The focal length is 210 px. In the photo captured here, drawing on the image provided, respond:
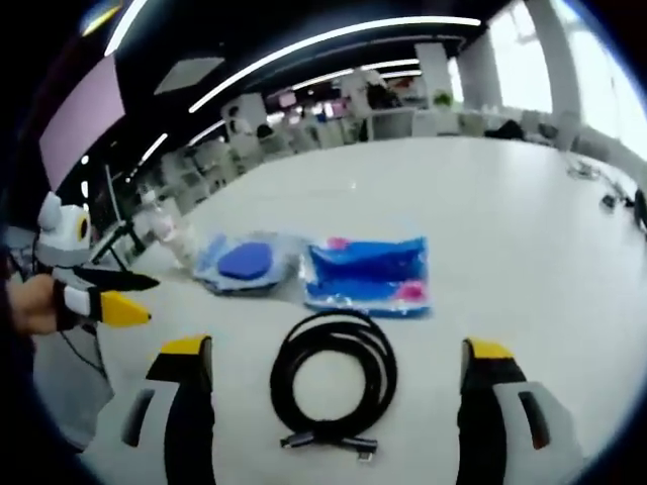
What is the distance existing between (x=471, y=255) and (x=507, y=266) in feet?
0.164

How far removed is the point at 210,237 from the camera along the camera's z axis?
18.02 inches

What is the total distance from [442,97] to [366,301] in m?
3.648

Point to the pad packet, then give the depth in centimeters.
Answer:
(243, 261), 30.7 centimeters

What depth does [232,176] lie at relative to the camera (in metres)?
3.701

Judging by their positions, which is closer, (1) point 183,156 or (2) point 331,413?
(2) point 331,413

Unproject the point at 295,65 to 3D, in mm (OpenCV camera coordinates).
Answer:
(-836, -3974, 3385)

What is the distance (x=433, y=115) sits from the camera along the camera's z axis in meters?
2.322

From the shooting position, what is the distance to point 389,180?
458 millimetres

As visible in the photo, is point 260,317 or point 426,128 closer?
point 260,317

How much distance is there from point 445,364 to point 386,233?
0.642 ft

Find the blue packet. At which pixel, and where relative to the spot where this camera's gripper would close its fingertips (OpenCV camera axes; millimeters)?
(369, 274), offset (26, -26, 94)

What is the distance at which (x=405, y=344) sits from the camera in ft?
0.531

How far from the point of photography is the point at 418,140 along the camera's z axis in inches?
30.08

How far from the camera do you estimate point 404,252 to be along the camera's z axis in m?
0.201

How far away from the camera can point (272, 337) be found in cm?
19.9

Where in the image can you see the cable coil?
[334,389]

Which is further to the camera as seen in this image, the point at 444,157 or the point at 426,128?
the point at 426,128

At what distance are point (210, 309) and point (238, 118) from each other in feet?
11.007

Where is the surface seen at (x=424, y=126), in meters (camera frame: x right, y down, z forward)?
(1.239, -1.645, 2.427)
